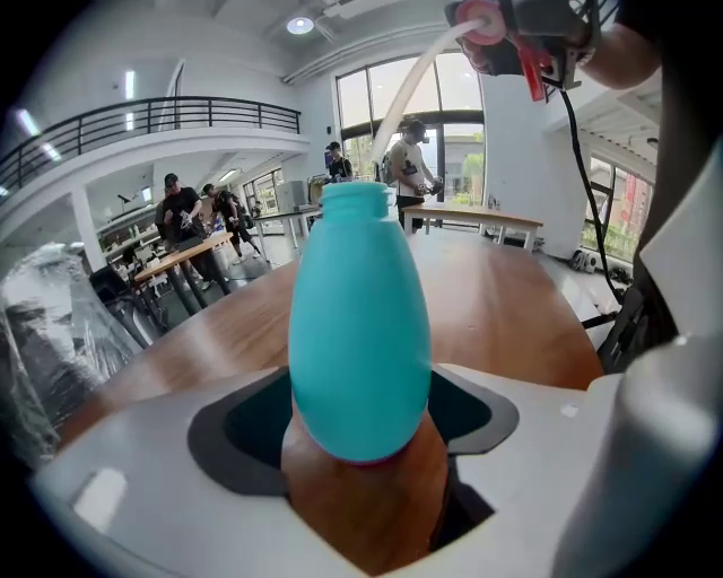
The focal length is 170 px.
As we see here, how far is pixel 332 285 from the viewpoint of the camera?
7.6cm

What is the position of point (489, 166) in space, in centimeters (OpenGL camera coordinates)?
(246.4, 224.9, -242.6)

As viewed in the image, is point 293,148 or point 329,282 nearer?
point 329,282

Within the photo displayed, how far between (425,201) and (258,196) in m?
5.967

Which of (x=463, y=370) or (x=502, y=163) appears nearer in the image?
(x=463, y=370)

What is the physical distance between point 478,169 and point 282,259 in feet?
14.425

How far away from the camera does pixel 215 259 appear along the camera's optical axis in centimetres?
128.4

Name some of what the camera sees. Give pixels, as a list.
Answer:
- tube [407, 92]

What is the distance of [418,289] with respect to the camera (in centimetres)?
8.8

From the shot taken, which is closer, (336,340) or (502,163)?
(336,340)

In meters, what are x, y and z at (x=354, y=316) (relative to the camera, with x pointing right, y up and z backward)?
(-0.003, -0.015, -0.074)

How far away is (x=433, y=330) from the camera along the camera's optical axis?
7.13 inches

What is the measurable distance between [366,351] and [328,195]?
0.255 feet

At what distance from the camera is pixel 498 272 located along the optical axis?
27.9 cm

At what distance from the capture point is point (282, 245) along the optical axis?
3600 millimetres

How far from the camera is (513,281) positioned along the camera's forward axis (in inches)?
9.71

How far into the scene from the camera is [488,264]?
12.23 inches

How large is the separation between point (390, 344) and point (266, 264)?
116.68 inches
